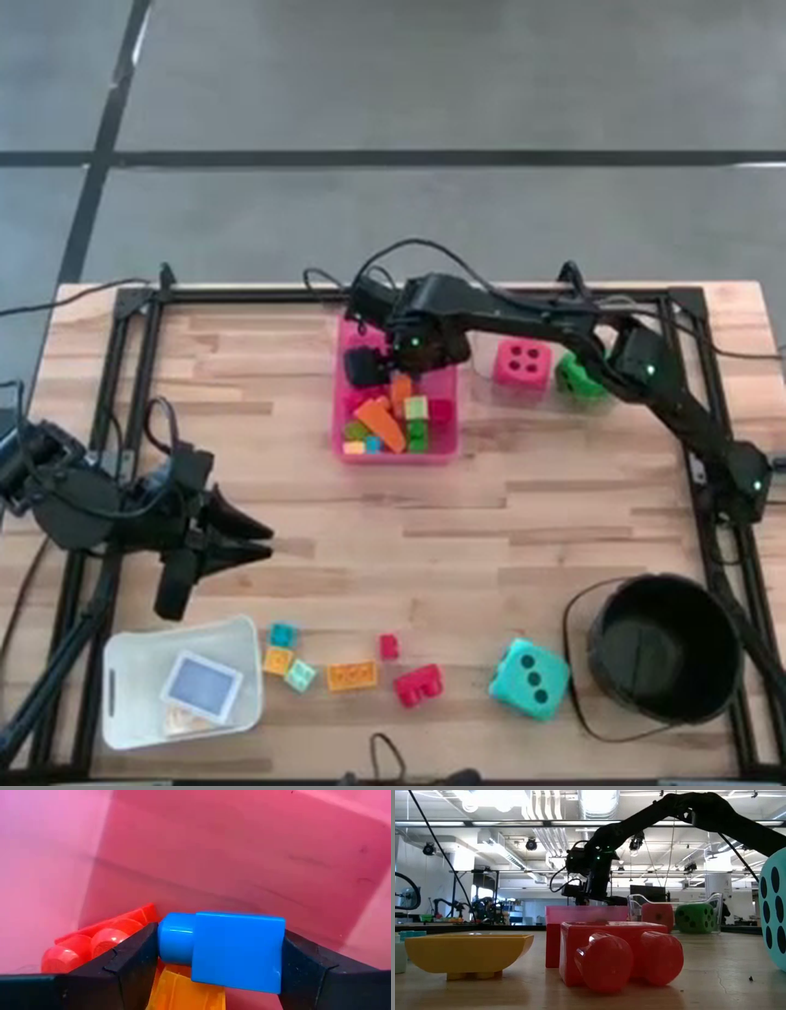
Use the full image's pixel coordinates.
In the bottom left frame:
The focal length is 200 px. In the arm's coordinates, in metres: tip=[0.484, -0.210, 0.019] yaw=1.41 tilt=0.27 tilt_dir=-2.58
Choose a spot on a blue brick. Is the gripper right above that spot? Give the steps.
Blue brick: at (235, 950)
Where the gripper would land: (214, 933)
Gap right in the image ~ 0.011 m
Gap up in the image ~ 0.001 m
Image right, in the arm's axes = (cos(yaw), sin(yaw)) = (cos(1.41), sin(1.41)) = (0.160, 0.987)
Image up, in the arm's axes = (-sin(yaw), cos(yaw)) = (-0.987, 0.160)
Move = gap right * image right + gap up * image up = 0.011 * (0.160, 0.987) + 0.001 * (-0.987, 0.160) = (0.001, 0.011) m
Target = tip + move = (0.484, -0.210) + (0.001, 0.011) = (0.485, -0.199) m
Length of the move = sqrt(0.001**2 + 0.011**2) = 0.011 m
Lined up (within 0.02 m)? 0.011 < 0.02, so yes
